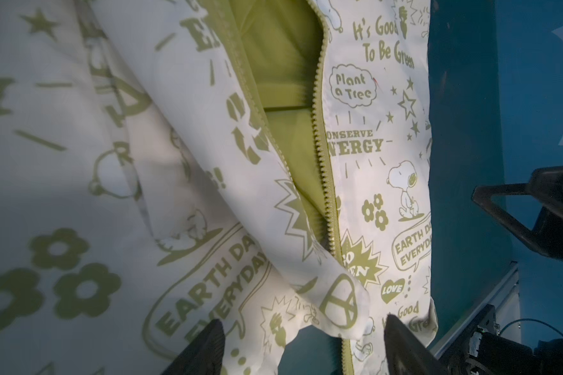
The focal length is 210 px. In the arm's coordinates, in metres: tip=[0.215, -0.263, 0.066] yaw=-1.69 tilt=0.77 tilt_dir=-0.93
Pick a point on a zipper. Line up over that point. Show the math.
Zipper: pixel (316, 116)
Where the gripper would land: (262, 300)
Error right in the picture ~ 0.037 m
Error up in the picture ~ 0.109 m
Picture right, in the arm's axes = (cos(yaw), sin(yaw)) = (cos(-1.69), sin(-1.69)) = (-0.119, -0.993)
Picture up, in the arm's axes = (-sin(yaw), cos(yaw)) = (0.993, -0.119)
Move = error right * picture right + error up * picture up = 0.037 * (-0.119, -0.993) + 0.109 * (0.993, -0.119) = (0.104, -0.050) m
New position = tip + move = (0.215, -0.263) + (0.104, -0.050) = (0.319, -0.313) m
Length of the move = sqrt(0.104**2 + (-0.050)**2) = 0.115 m
Lined up already (within 0.02 m)? 0.115 >= 0.02, so no
